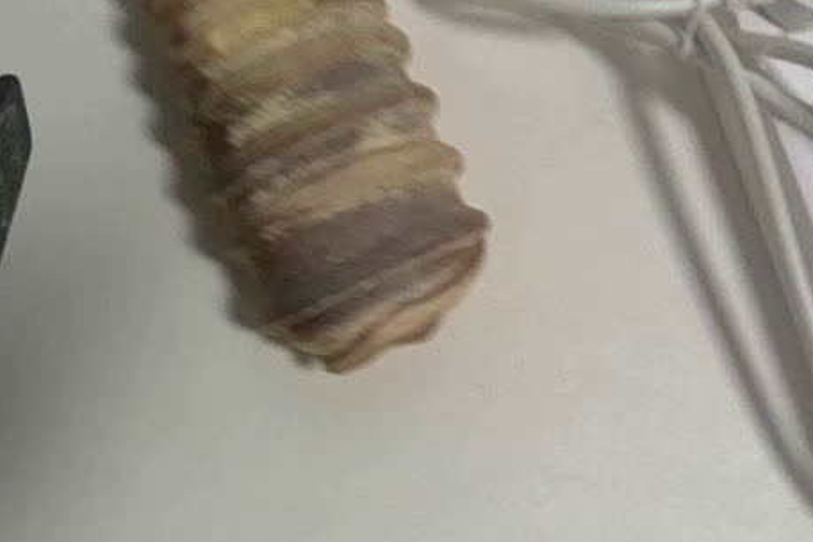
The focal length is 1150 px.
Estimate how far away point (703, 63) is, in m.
0.346
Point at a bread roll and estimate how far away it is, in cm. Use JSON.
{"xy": [302, 111], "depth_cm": 31.3}
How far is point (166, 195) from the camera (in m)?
0.347
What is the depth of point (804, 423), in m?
0.342
